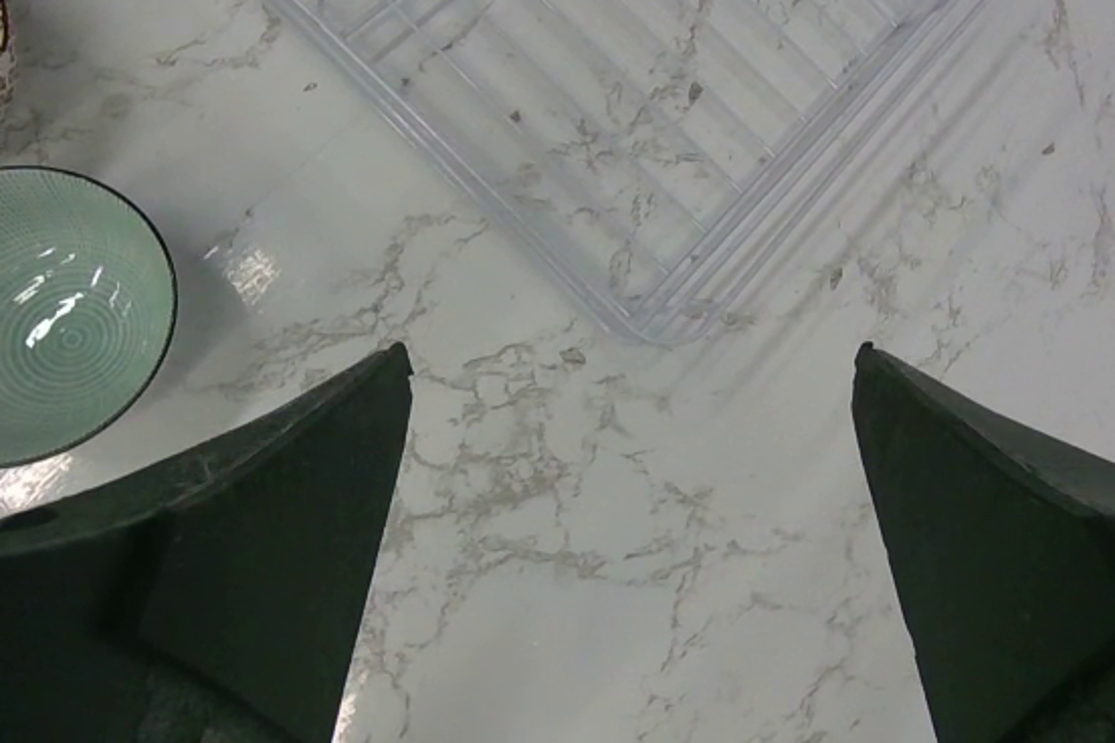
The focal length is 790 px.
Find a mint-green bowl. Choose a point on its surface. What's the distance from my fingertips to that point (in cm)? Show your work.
Where the fingertips would meet: pixel (628, 372), depth: about 14.9 cm
Mint-green bowl: pixel (83, 261), depth: about 32.4 cm
Ahead = object depth - fingertip depth = 32.4 - 14.9 = 17.5 cm
Right of the fingertips: about -22.8 cm
Down from the fingertips: about -2.1 cm
Distance = sqrt(ahead^2 + right^2 + down^2) = sqrt(17.5^2 + (-22.8)^2 + (-2.1)^2) = 28.8 cm
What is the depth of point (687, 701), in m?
0.365
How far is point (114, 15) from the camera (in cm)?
37.8
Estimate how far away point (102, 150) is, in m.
0.363
